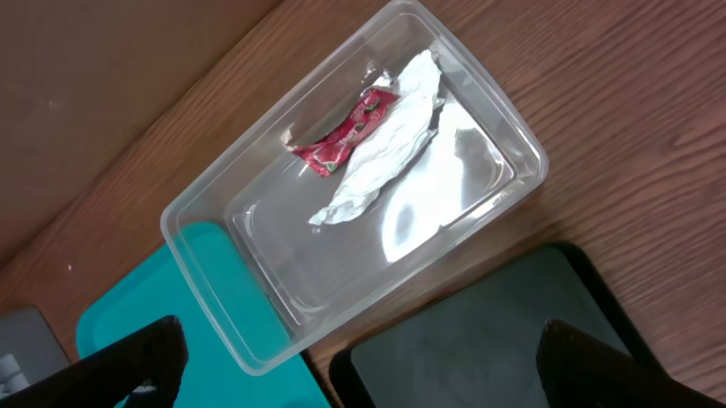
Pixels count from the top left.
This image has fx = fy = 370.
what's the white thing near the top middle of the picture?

a crumpled piece of white paper or tissue

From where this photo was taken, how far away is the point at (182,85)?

approx. 0.472 meters

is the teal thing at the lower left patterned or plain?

it's plain, just a solid teal colour with no pattern.

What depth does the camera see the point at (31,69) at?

approx. 0.348 meters

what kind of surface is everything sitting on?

it's all on a brown surface with a wood grain look.

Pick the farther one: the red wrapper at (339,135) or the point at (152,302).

the point at (152,302)

